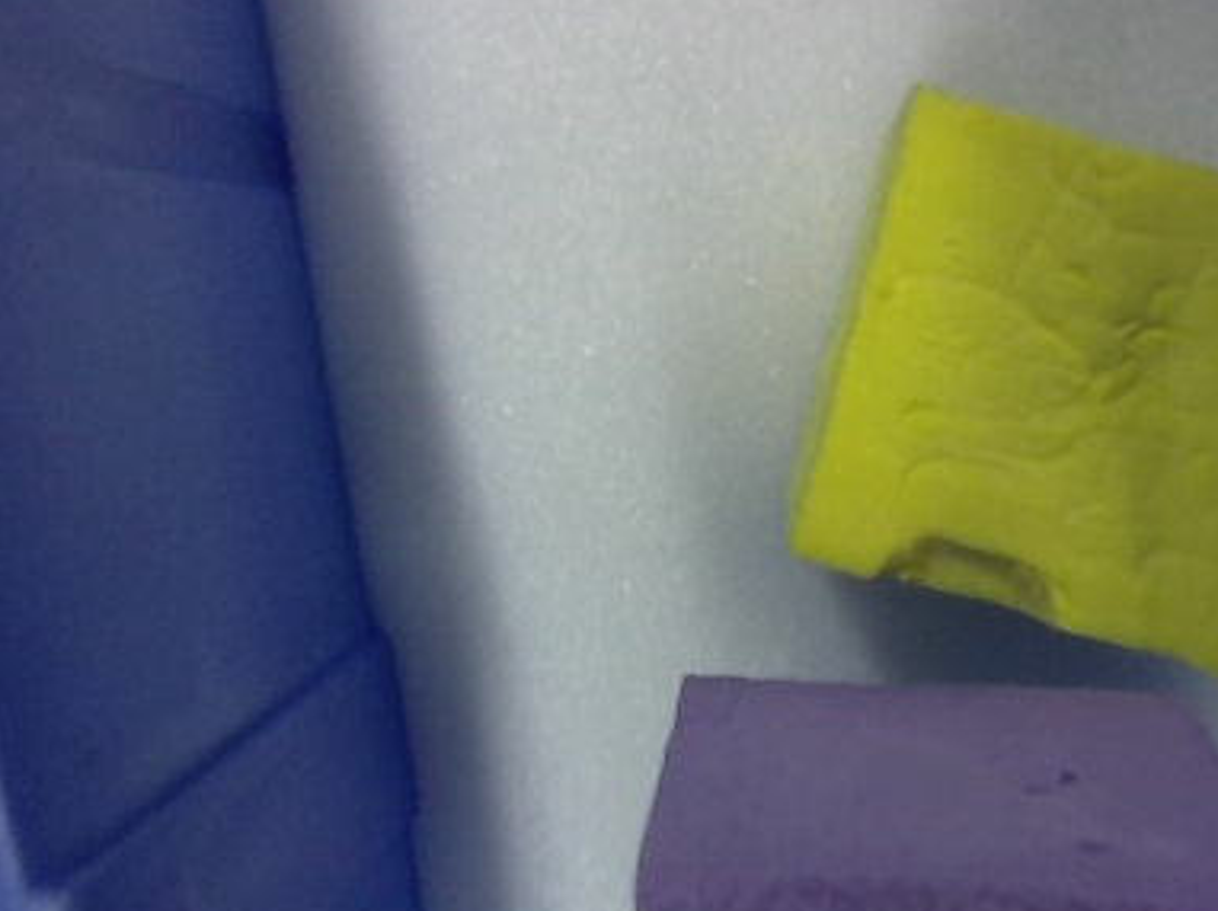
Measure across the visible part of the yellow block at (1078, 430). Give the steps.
Actual span ~ 5.8 cm
Endpoints: (1026, 610), (1158, 159)
Span in the image = sqrt((1158 - 1026)**2 + (610 - 159)**2) = 470 px
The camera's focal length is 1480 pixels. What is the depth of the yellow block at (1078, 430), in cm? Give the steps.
Depth = focal length * actual span / span in the image = 1480 * 5.8 / 470 = 18.3 cm
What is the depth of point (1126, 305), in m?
0.184
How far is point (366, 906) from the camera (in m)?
0.227
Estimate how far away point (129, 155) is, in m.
0.181
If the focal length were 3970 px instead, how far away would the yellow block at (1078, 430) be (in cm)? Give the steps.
Depth = focal length * actual span / span in the image = 3970 * 5.8 / 470 = 49.0 cm
